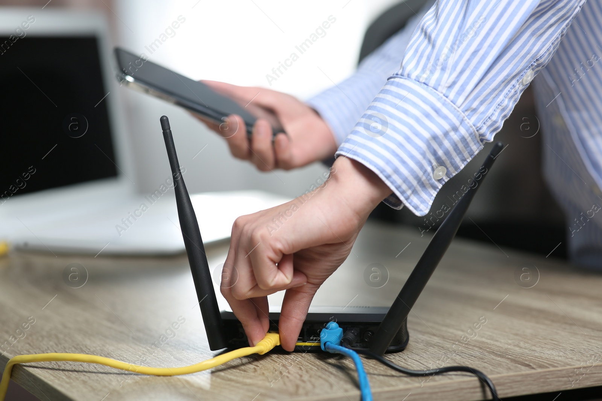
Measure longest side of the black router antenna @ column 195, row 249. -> 6.6 inches.
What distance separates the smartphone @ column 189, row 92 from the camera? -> 23.7 inches.
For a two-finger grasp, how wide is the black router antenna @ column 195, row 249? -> 0.5 inches.
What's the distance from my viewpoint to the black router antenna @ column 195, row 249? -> 18.7 inches.
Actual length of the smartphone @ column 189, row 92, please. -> 6.1 inches.
